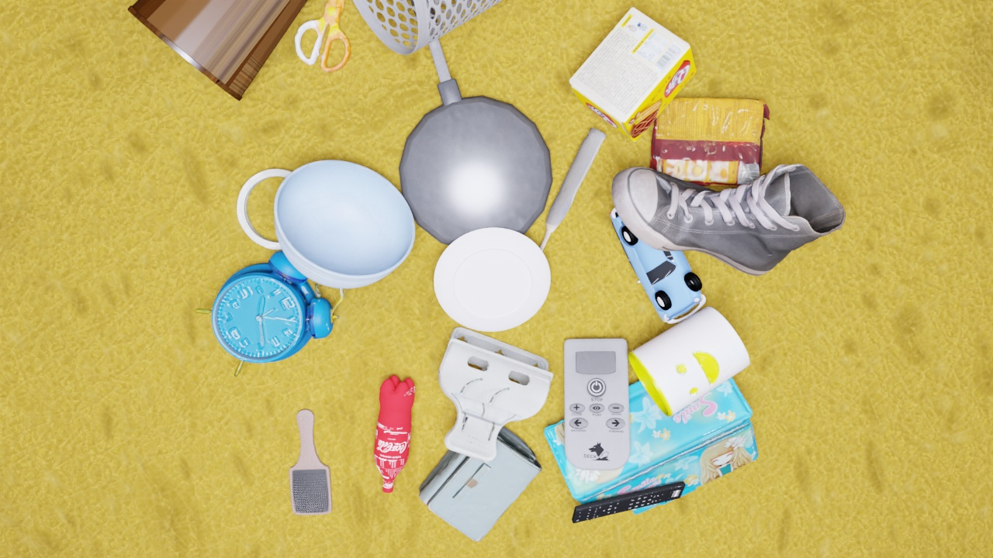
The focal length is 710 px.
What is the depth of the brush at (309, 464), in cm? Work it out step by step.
Opposite edges: (304, 408), (313, 515)
Actual size across the line of sight ≈ 13.0 cm
Size in the image = √((313 − 304)² + (515 − 408)²) = 107 px
Depth = focal length × actual size ÷ size in the image = 710 × 13.0 ÷ 107 = 86.3 cm
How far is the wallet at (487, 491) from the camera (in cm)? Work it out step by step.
Opposite edges: (515, 434), (443, 520)
Actual size across the line of sight ≈ 13.6 cm
Size in the image = √((515 − 443)² + (520 − 434)²) = 112 px
Depth = focal length × actual size ÷ size in the image = 710 × 13.6 ÷ 112 = 86.2 cm
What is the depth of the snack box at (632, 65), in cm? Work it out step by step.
Opposite edges: (669, 31), (597, 115)
Actual size across the line of sight ≈ 12.0 cm
Size in the image = √((669 − 597)² + (115 − 31)²) = 111 px
Depth = focal length × actual size ÷ size in the image = 710 × 12.0 ÷ 111 = 76.8 cm
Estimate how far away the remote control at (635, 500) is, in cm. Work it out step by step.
Opposite edges: (572, 515), (684, 488)
Actual size across the line of sight ≈ 13.5 cm
Size in the image = √((684 − 572)² + (515 − 488)²) = 115 px
Depth = focal length × actual size ÷ size in the image = 710 × 13.5 ÷ 115 = 83.3 cm
